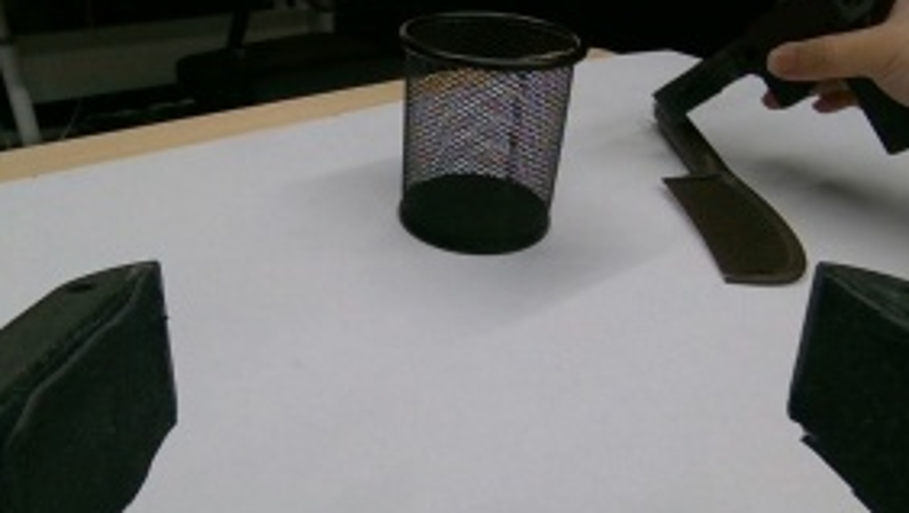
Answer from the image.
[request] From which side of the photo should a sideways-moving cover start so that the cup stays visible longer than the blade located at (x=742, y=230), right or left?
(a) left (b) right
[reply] b
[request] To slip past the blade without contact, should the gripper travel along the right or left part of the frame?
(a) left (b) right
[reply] a
